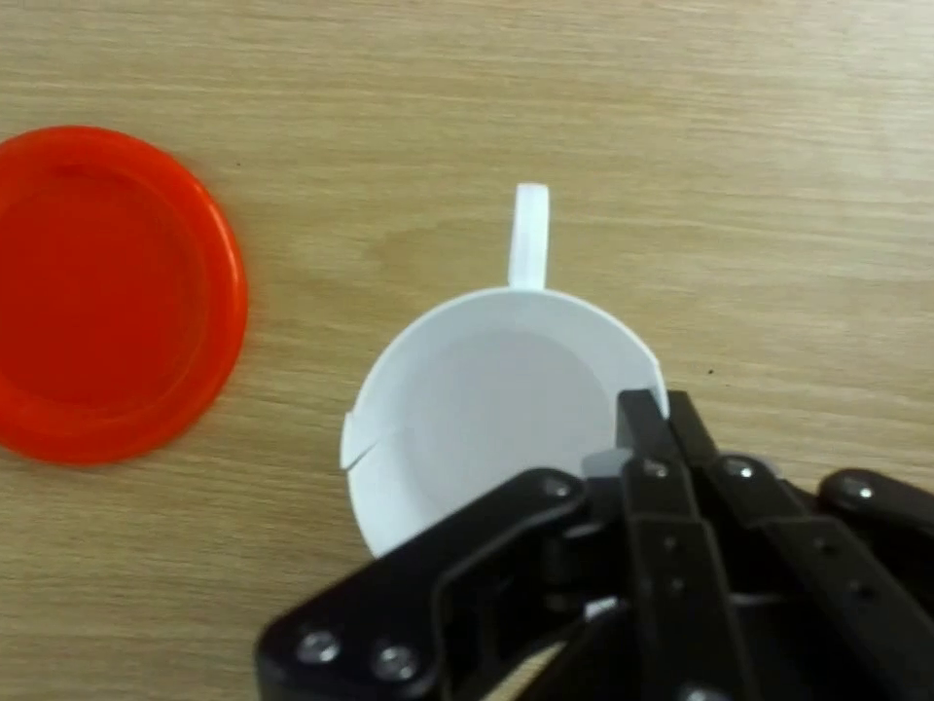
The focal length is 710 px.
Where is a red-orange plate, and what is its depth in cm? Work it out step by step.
Pixel: (85, 292)
Opposite edges: (79, 127), (79, 464)
Apparent size = 464 - 127 = 337 px
Real size ~ 13.7 cm
Depth = focal length * real size / apparent size = 710 * 13.7 / 337 = 28.9 cm
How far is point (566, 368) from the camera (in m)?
0.18
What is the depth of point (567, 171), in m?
0.29
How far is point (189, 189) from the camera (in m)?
0.29
